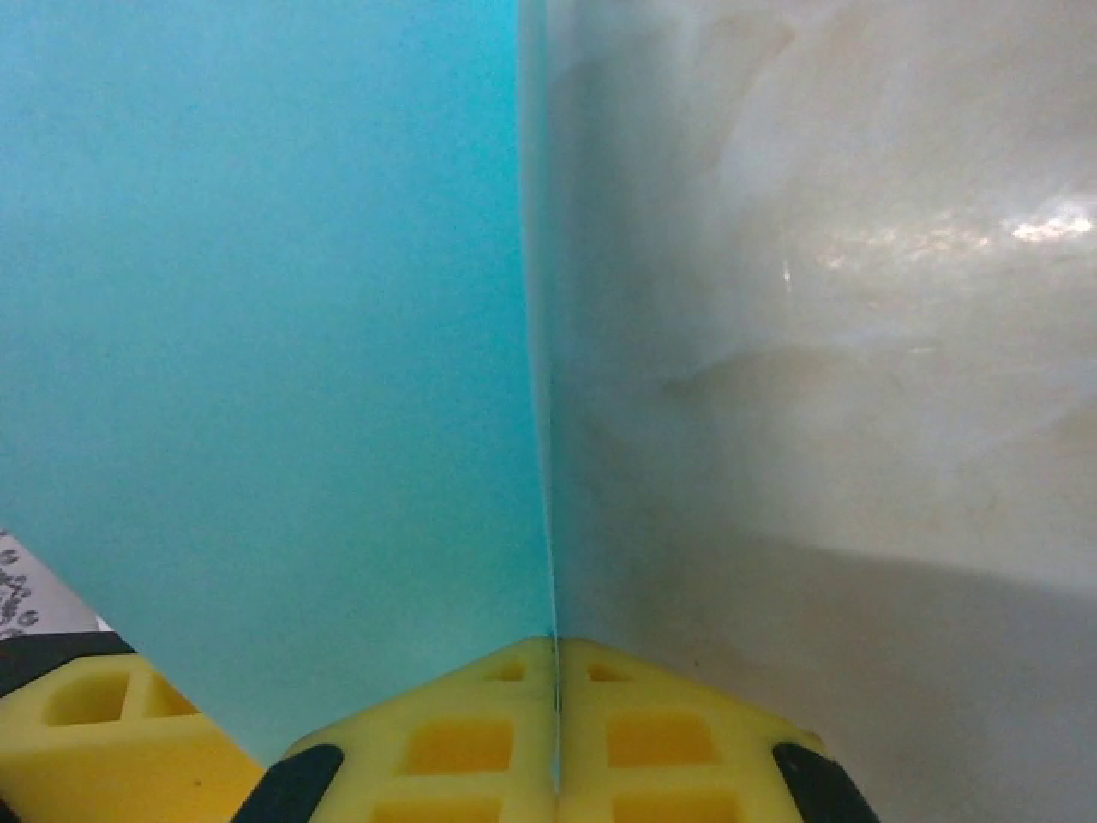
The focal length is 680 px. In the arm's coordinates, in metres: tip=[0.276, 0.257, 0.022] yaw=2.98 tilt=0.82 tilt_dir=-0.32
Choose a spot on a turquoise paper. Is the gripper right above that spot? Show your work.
Turquoise paper: pixel (268, 441)
Going straight down, the gripper lands at: (610, 635)
Offset right in the image ≈ -0.027 m
Offset up in the image ≈ 0.033 m
Image right, in the arm's axes = (cos(yaw), sin(yaw)) = (cos(2.98), sin(2.98)) = (-0.987, 0.161)
Image up, in the arm's axes = (-sin(yaw), cos(yaw)) = (-0.161, -0.987)
Move = offset right × image right + offset up × image up = -0.027 × (-0.987, 0.161) + 0.033 × (-0.161, -0.987) = (0.021, -0.037) m
Target = tip + move = (0.276, 0.257) + (0.021, -0.037) = (0.297, 0.220) m
Length of the move = √(0.021² + (-0.037)²) = 0.043 m
Lined up (within 0.02 m)? 0.043 ≥ 0.02, so no
